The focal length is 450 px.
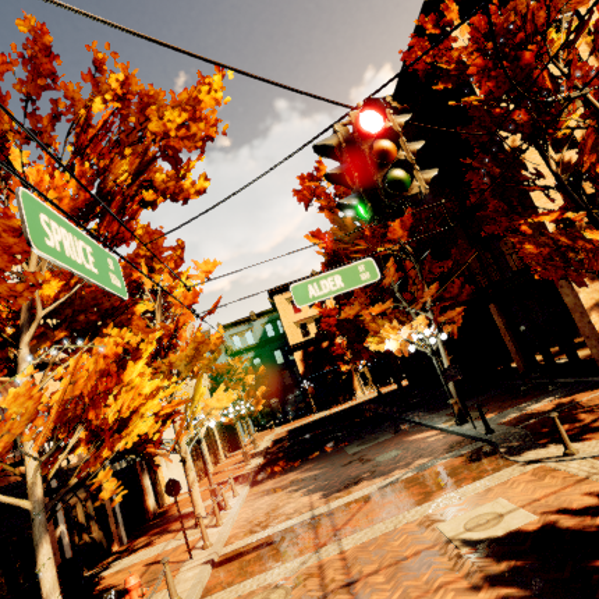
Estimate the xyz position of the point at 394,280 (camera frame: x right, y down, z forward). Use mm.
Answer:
(3618, -742, 16658)

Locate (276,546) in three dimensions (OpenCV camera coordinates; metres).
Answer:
(-0.51, 5.72, 10.80)

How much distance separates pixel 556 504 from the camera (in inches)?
290

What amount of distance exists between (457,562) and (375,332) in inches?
467

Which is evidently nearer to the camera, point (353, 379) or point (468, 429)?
point (468, 429)

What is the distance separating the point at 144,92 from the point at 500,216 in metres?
9.17

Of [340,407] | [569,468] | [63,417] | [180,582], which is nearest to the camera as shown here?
[63,417]

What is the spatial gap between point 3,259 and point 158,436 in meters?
3.74

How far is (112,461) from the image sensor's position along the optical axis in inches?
766

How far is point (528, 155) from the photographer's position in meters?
14.2

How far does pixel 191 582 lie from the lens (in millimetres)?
10187

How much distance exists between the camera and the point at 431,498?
9.94m

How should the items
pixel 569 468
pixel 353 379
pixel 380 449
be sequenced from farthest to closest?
pixel 353 379 > pixel 380 449 > pixel 569 468

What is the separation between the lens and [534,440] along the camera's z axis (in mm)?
10873

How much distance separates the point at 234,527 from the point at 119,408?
7101 mm

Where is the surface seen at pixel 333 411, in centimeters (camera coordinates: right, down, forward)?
(342, 1084, 4427)

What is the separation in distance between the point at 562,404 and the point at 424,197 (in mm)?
11985

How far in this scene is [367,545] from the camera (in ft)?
28.9

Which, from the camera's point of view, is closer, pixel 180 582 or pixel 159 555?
pixel 180 582

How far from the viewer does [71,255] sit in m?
3.47

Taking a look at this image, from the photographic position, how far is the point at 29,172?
10.2m

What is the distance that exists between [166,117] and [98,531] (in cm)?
1478

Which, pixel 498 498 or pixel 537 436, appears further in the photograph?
pixel 537 436
